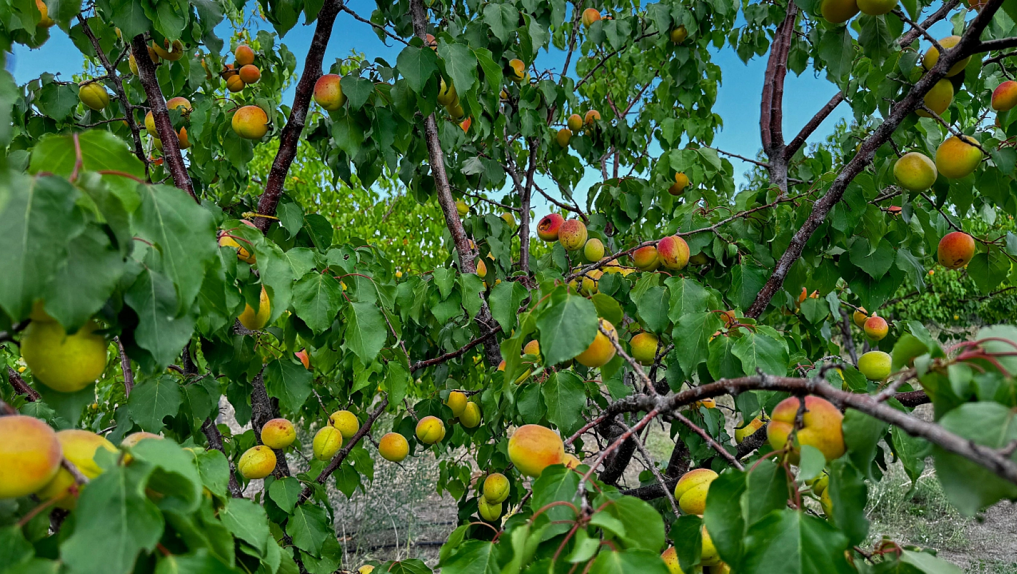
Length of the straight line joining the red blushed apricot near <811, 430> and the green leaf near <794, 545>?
0.080 m
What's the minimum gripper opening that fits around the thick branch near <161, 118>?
0.024 m
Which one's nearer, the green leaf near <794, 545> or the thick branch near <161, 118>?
The green leaf
